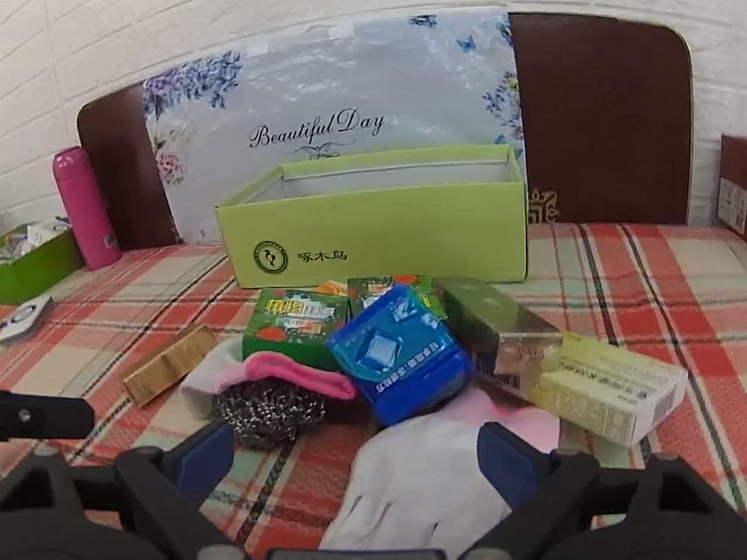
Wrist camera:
Getting the pink bottle to the green box seen at (x=432, y=212) means moving it which way on screen, right or left? -> Right
In the photo, does the blue mint box seen at (x=398, y=353) lie right or left of the pink bottle? -> Right
Is the blue mint box seen at (x=398, y=353) over 4 inches across? Return a boolean. -> False
depth check: moving the blue mint box seen at (x=398, y=353) to the pink bottle, does it go closer to the camera or farther from it? -> Farther
To place the pink bottle at the blue mint box seen at (x=398, y=353), would a person move it down or up in the picture? -> Down
